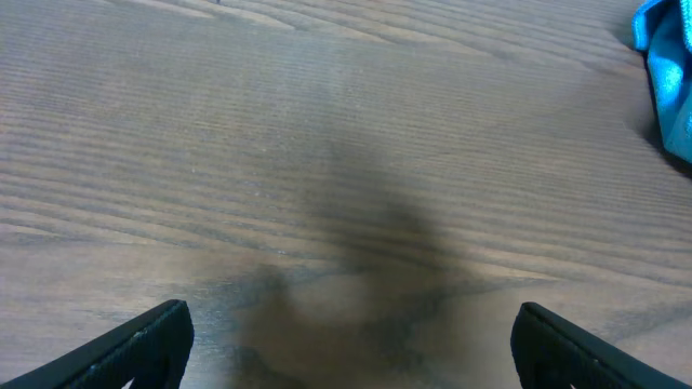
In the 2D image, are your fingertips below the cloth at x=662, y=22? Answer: Yes.
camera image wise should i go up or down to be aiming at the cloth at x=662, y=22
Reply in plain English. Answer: For the jaws to point directly at the cloth at x=662, y=22, the camera frame direction is up.
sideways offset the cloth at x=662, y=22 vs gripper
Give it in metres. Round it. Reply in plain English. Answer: The side-to-side move that centers the gripper on the cloth at x=662, y=22 is 0.27 m right.
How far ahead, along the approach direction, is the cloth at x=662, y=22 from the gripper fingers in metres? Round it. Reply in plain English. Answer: Along the gripper's pointing direction, the cloth at x=662, y=22 lies ahead of the fingertips by 0.26 m.
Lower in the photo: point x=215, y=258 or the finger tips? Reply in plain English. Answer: The finger tips are lower in the photo.
